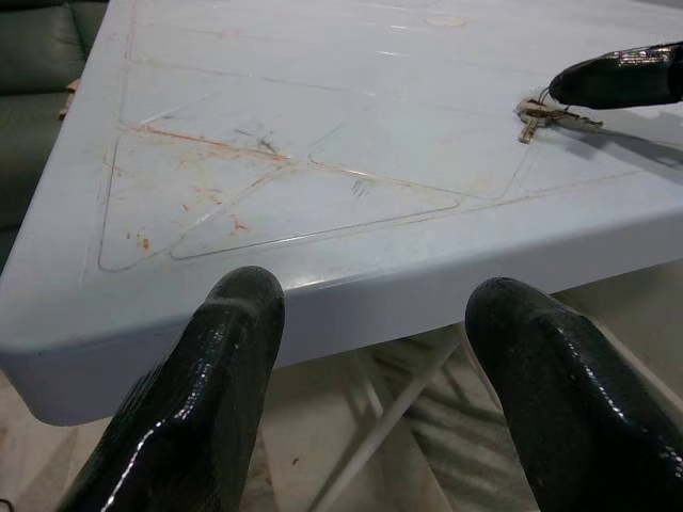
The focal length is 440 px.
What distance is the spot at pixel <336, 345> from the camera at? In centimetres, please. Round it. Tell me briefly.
Roughly 19cm from the viewpoint.
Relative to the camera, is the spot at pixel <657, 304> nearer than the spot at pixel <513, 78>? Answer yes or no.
No.
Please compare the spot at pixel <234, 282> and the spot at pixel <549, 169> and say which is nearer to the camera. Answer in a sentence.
The spot at pixel <234, 282> is closer.
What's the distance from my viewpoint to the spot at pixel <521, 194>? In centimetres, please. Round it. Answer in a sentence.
It's 22cm away.
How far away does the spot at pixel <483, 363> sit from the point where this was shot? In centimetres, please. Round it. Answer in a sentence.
Its depth is about 10cm.
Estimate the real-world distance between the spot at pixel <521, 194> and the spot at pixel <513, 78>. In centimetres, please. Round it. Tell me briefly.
roughly 18cm
